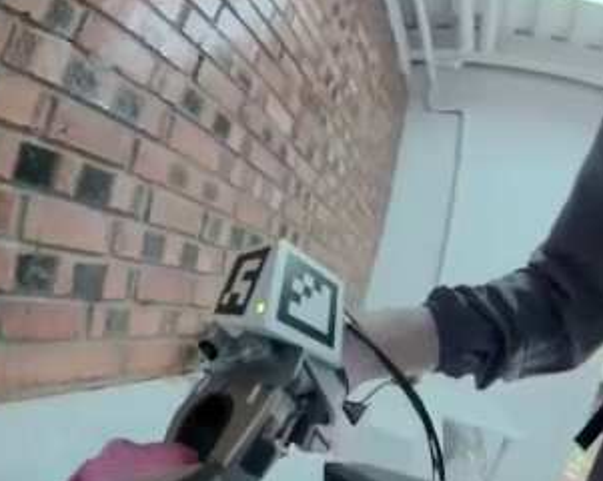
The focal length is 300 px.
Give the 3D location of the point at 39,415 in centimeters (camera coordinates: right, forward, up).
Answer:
(-32.9, 25.0, -20.0)

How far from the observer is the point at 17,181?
0.845ft

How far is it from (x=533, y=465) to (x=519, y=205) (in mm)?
1445

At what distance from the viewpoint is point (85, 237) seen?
33.8 centimetres

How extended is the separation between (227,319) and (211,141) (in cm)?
42.3

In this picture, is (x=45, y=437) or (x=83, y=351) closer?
(x=45, y=437)

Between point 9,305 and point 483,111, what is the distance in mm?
2330

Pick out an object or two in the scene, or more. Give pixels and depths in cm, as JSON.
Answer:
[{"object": "cloth", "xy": [121, 463], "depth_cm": 10.7}]

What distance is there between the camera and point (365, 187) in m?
1.40

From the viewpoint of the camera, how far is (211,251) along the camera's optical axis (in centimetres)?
56.2

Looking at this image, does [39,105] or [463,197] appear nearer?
[39,105]

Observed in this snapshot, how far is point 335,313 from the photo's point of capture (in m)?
0.20

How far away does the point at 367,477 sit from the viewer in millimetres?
70

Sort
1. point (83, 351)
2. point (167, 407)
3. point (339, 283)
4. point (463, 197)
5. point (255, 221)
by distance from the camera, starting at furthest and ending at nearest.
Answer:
1. point (463, 197)
2. point (255, 221)
3. point (167, 407)
4. point (83, 351)
5. point (339, 283)

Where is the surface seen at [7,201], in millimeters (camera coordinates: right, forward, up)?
(-311, 249, 63)

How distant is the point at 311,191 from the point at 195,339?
547 millimetres

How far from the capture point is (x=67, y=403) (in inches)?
11.60

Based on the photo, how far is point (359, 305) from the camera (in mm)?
1661
